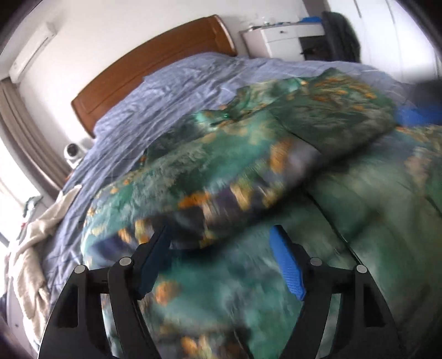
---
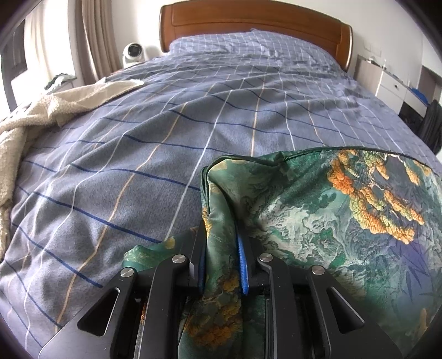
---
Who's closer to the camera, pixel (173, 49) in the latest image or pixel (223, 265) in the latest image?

Pixel (223, 265) in the latest image

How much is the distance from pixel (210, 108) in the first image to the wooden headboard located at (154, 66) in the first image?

133.5 cm

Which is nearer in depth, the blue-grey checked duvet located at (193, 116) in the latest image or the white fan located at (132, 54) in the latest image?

The blue-grey checked duvet

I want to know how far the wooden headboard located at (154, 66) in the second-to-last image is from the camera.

125.5 cm

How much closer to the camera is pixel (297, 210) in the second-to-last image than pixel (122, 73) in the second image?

32.6 cm

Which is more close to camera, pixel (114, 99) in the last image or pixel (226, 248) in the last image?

Pixel (226, 248) in the last image

